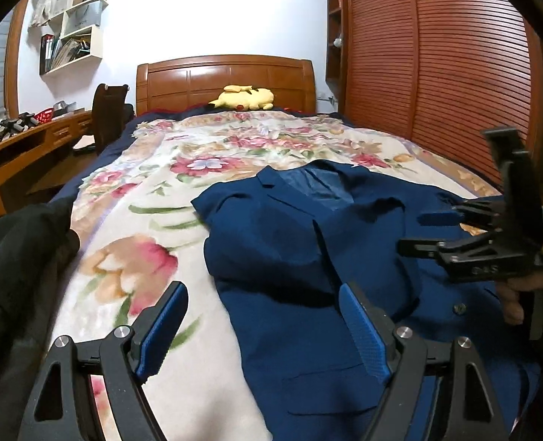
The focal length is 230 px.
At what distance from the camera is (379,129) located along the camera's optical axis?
115.9 centimetres

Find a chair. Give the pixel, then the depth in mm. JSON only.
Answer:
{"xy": [108, 111], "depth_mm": 821}

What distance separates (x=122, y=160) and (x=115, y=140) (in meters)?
0.458

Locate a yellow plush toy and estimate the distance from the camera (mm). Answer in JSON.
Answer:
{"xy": [243, 98], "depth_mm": 1303}

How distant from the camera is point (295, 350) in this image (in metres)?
0.166

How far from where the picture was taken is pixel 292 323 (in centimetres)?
19.1

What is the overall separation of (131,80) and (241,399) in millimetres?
1884

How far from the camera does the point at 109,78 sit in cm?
116.6

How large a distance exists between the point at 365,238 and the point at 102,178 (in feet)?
2.104

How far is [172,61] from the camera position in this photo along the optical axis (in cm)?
124.1

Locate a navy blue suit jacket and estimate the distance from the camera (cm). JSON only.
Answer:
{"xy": [306, 243], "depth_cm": 21.0}

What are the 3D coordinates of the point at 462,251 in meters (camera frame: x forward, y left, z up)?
(0.135, -0.149, -0.023)

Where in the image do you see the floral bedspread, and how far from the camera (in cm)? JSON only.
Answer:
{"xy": [148, 258], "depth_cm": 25.8}

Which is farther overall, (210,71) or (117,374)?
(210,71)

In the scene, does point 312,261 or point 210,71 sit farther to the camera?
point 210,71

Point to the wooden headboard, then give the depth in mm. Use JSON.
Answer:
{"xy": [227, 77], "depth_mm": 1391}

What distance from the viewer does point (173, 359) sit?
0.155 m

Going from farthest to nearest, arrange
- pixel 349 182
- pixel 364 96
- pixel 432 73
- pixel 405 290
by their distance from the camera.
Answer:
pixel 364 96 → pixel 432 73 → pixel 349 182 → pixel 405 290

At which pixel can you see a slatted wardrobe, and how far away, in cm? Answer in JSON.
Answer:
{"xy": [438, 84], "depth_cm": 69.0}

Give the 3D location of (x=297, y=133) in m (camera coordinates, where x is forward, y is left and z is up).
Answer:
(0.935, -0.110, 0.368)

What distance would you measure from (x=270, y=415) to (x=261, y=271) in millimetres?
126

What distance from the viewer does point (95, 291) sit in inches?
7.93

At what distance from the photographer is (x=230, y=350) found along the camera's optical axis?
17.1 centimetres
